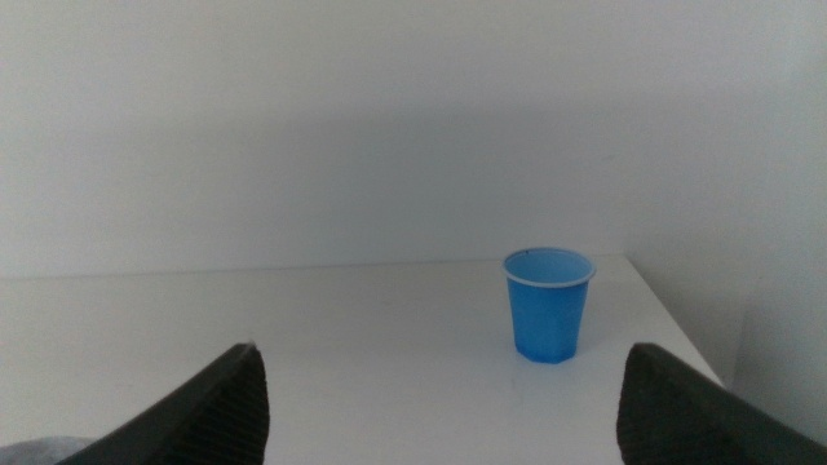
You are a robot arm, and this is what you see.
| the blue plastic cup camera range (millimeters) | 425 |
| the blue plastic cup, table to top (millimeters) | 78 |
